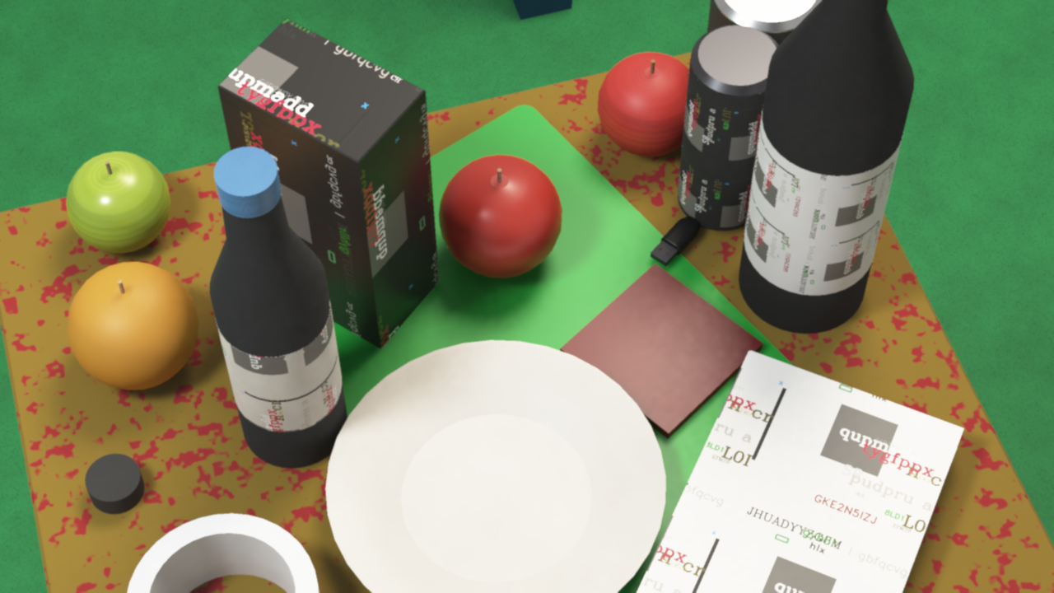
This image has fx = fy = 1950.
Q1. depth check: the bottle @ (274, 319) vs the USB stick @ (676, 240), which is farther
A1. the USB stick

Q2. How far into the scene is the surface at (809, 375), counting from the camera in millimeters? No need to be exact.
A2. 1108 mm

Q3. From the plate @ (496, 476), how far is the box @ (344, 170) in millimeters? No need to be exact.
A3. 199 mm

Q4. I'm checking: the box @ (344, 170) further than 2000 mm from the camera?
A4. no

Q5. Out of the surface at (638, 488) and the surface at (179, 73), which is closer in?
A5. the surface at (638, 488)

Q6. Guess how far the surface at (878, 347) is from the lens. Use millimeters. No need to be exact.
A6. 1148 mm

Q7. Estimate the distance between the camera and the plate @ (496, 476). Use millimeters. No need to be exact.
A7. 1093 mm

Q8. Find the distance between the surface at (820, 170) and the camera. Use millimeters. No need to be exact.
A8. 1029 mm

